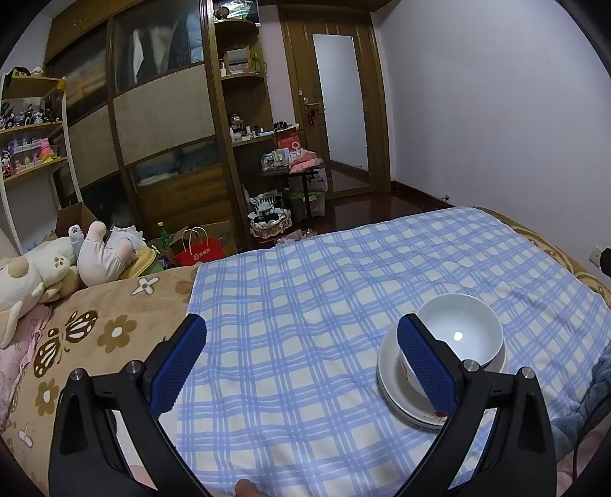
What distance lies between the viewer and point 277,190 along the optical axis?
5.618ft

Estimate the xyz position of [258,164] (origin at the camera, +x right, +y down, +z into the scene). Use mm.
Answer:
(-310, -594, 1573)

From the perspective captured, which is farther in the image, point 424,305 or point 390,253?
point 390,253

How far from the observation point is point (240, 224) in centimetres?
150.4

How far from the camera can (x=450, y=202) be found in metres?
1.60

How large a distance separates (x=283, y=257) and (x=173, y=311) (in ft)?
0.94

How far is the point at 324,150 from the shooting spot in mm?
1996

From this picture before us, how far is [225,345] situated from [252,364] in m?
0.06

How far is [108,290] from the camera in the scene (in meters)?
0.52

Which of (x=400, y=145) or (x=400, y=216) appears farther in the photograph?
(x=400, y=145)

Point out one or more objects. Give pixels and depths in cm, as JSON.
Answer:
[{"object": "blue checked cloth", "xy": [305, 298], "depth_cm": 43.3}, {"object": "white bowl", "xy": [462, 328], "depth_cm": 23.1}, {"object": "door", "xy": [340, 103], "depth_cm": 186.6}, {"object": "dark wooden wardrobe", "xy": [160, 114], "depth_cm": 104.0}, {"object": "plates", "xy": [397, 389], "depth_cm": 22.2}, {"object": "brown flowered blanket", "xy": [114, 328], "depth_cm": 39.0}]

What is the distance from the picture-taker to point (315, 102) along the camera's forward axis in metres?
1.77

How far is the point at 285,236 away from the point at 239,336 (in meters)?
1.07

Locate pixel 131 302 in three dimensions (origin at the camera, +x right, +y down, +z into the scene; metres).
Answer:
(-0.433, 0.134, 0.470)

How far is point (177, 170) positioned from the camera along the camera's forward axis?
51.91 inches

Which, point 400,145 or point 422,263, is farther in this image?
point 400,145

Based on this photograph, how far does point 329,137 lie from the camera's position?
6.599 feet

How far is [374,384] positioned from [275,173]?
1.24 m
